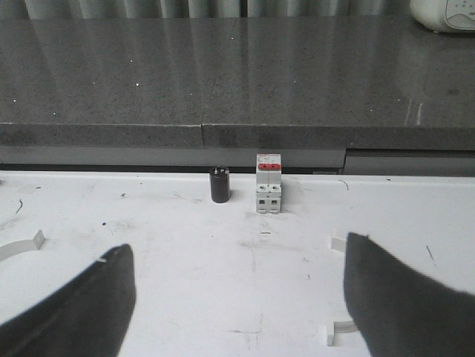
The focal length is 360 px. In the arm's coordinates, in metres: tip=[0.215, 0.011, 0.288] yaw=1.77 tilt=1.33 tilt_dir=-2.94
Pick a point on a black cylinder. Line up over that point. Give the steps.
Black cylinder: pixel (220, 172)
Going straight down, the gripper lands: below the picture
Error right in the picture ≈ -0.037 m
Error up in the picture ≈ 0.357 m
Picture right, in the arm's axes = (cos(yaw), sin(yaw)) = (cos(1.77), sin(1.77)) = (-0.198, 0.980)
Picture up, in the arm's axes = (-sin(yaw), cos(yaw)) = (-0.980, -0.198)
Move = error right × picture right + error up × picture up = -0.037 × (-0.198, 0.980) + 0.357 × (-0.980, -0.198) = (-0.343, -0.107) m
New position = tip + move = (0.215, 0.011) + (-0.343, -0.107) = (-0.128, -0.096) m
Distance to move = √((-0.343)² + (-0.107)²) = 0.359 m
Lined up before the move (within 0.02 m)? 0.359 ≥ 0.02, so no
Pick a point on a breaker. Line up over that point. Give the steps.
Breaker: pixel (269, 166)
Going straight down, the gripper lands: below the picture
Error right in the picture ≈ 0.034 m
Error up in the picture ≈ 0.342 m
Picture right, in the arm's axes = (cos(yaw), sin(yaw)) = (cos(1.77), sin(1.77)) = (-0.198, 0.980)
Picture up, in the arm's axes = (-sin(yaw), cos(yaw)) = (-0.980, -0.198)
Move = error right × picture right + error up × picture up = 0.034 × (-0.198, 0.980) + 0.342 × (-0.980, -0.198) = (-0.342, -0.034) m
New position = tip + move = (0.215, 0.011) + (-0.342, -0.034) = (-0.127, -0.023) m
Distance to move = √((-0.342)² + (-0.034)²) = 0.344 m
Lined up before the move (within 0.02 m)? 0.344 ≥ 0.02, so no
